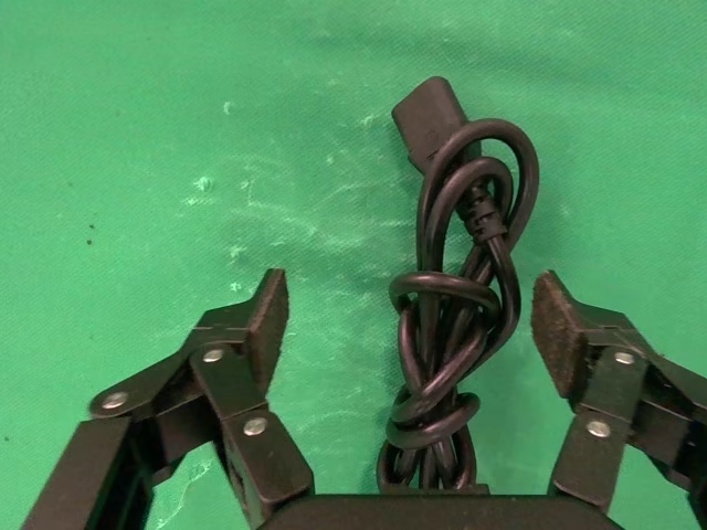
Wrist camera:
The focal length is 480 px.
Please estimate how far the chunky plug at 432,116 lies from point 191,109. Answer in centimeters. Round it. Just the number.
9
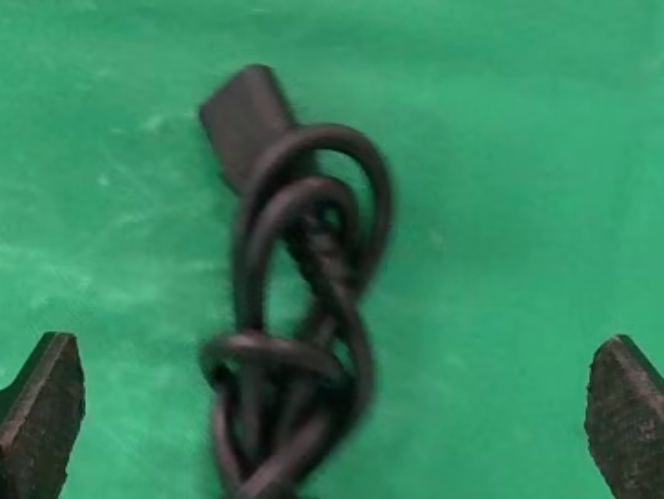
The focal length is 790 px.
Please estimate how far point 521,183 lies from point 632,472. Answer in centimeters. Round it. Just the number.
11
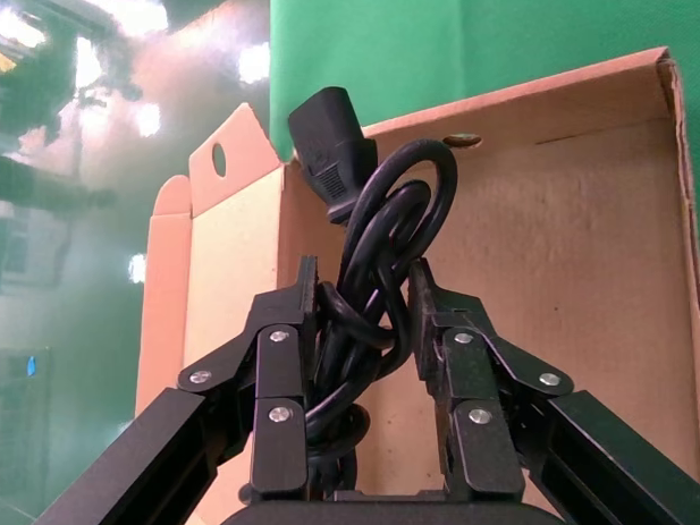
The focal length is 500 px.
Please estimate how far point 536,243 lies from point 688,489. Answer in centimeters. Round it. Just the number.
17
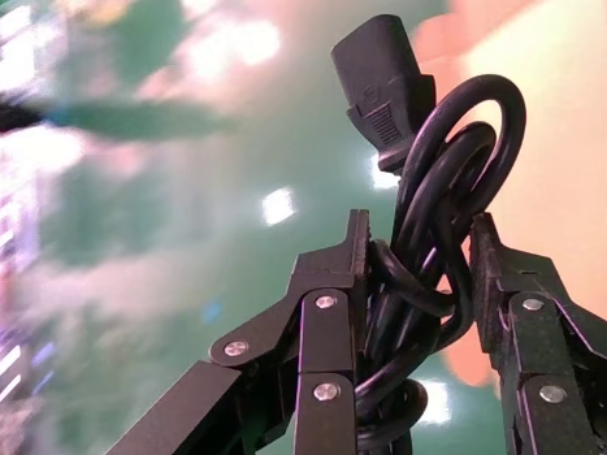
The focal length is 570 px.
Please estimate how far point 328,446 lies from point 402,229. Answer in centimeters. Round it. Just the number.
8
